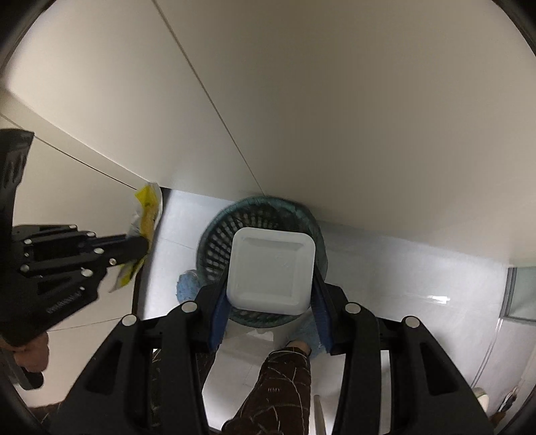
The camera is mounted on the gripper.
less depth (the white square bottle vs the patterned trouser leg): white square bottle
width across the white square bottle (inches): 1.6
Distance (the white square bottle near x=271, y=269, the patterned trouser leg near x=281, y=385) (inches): 17.3
